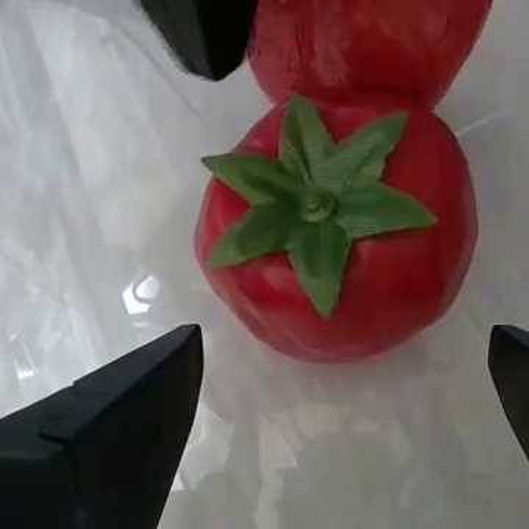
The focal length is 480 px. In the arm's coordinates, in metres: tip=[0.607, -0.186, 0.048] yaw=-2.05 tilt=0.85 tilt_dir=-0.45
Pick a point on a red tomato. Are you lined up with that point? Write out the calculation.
Red tomato: at (404, 265)
Going straight down, the gripper lands at: (353, 352)
Gap right in the picture: about 0.009 m
Gap up in the picture: about 0.009 m
Picture right, in the arm's axes = (cos(yaw), sin(yaw)) = (cos(-2.05), sin(-2.05)) = (-0.461, -0.887)
Picture up, in the arm's axes = (-sin(yaw), cos(yaw)) = (0.887, -0.461)
Move = gap right * picture right + gap up * picture up = 0.009 * (-0.461, -0.887) + 0.009 * (0.887, -0.461) = (0.004, -0.012) m
New position = tip + move = (0.607, -0.186) + (0.004, -0.012) = (0.611, -0.198) m
Distance to move = sqrt(0.004^2 + (-0.012)^2) = 0.013 m
Lined up (within 0.02 m)? 0.013 < 0.02, so yes
